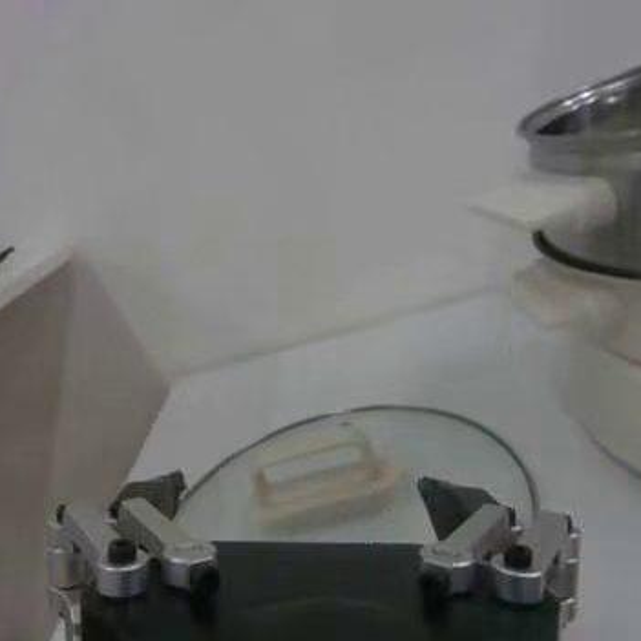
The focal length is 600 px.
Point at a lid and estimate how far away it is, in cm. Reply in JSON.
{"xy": [320, 484], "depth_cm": 42.4}
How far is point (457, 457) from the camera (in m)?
0.46
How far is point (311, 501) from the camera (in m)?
0.42
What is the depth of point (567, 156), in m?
0.32
